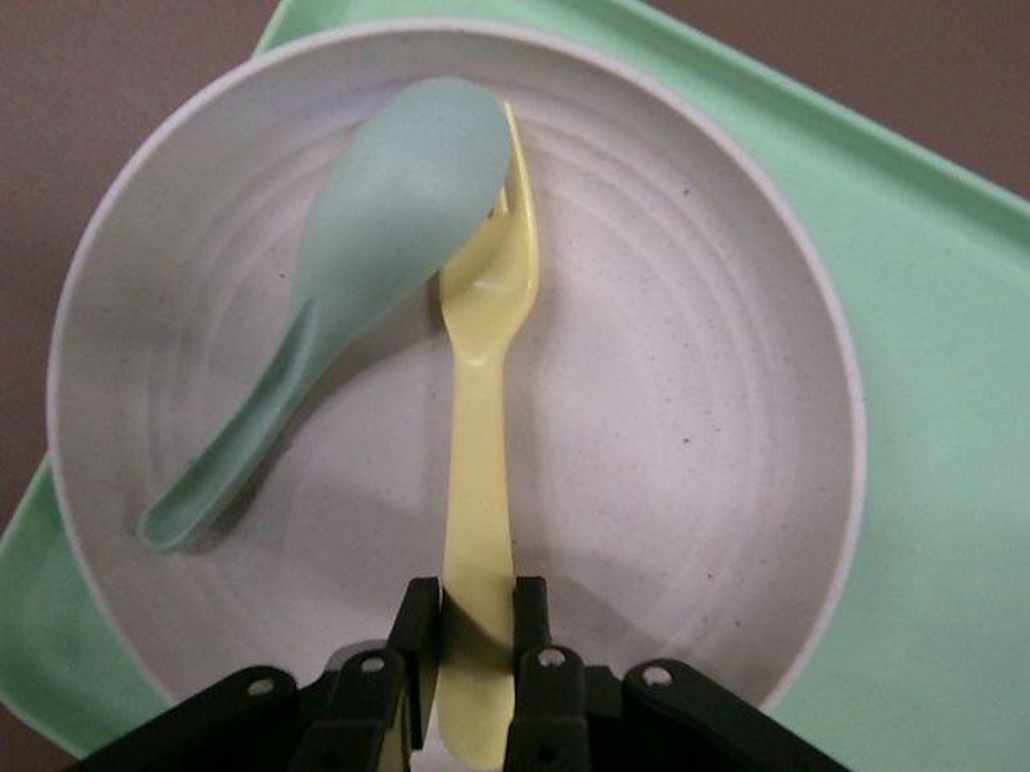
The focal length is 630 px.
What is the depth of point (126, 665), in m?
0.194
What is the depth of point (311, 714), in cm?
11.0
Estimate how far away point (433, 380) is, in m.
0.177
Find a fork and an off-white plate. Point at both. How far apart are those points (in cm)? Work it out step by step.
Fork: at (488, 282), depth ≈ 16.0 cm
Off-white plate: at (688, 430), depth ≈ 17.2 cm
Offset across the image ≈ 6.7 cm
Depth offset = 17.2 − 16.0 = 1.2 cm
Distance = √(offset across the image² + depth offset²) = √(6.7² + 1.2²) = 6.8 cm
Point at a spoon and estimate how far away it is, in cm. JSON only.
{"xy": [416, 177], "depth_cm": 14.5}
